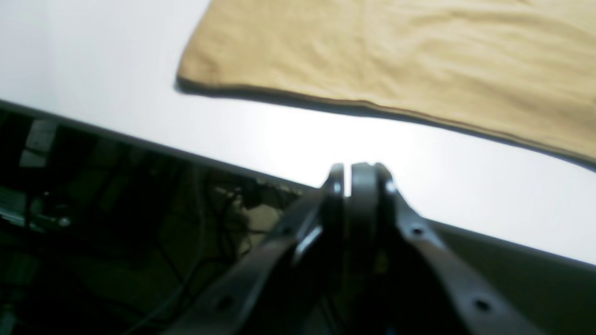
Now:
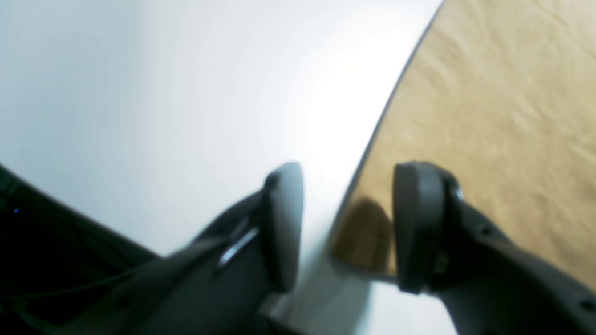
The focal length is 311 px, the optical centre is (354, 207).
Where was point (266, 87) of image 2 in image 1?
[129, 30]
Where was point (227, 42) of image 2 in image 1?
[99, 14]
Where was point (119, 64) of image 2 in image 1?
[33, 38]
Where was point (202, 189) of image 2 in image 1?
[94, 85]
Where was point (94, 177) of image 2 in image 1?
[26, 91]
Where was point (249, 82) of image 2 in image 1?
[117, 30]
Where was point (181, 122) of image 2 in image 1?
[75, 57]
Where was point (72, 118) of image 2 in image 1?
[8, 68]
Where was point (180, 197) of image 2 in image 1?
[80, 91]
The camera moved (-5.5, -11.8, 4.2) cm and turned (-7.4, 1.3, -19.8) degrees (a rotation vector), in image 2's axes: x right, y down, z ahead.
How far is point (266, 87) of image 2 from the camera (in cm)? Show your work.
Match in image 1: (129, 30)
Lens distortion: small
Corrected for the turn = (129, 30) rotated by (7.4, -1.3, 19.8) degrees = (184, -109)
Parallax in y = -109 − 87 = -196 px
Pixels from centre = -109 − 207 = -316 px
Depth = (focal length × move down − pixels from centre × move ahead) / parallax = (311 × (-11.8) − (-316) × 4.2) / (-196) = (-3669.8 − (-1327.2)) / (-196) = -2342.6 / (-196) = 12.0 cm
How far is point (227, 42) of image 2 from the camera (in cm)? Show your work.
Match in image 1: (99, 14)
Lens distortion: small
Corrected for the turn = (99, 14) rotated by (7.4, -1.3, 19.8) degrees = (156, -141)
Parallax in y = -141 − 42 = -183 px
Pixels from centre = -141 − 207 = -348 px
Depth = (focal length × move down − pixels from centre × move ahead) / parallax = (311 × (-11.8) − (-348) × 4.2) / (-183) = (-3669.8 − (-1461.6)) / (-183) = -2208.2 / (-183) = 12.1 cm
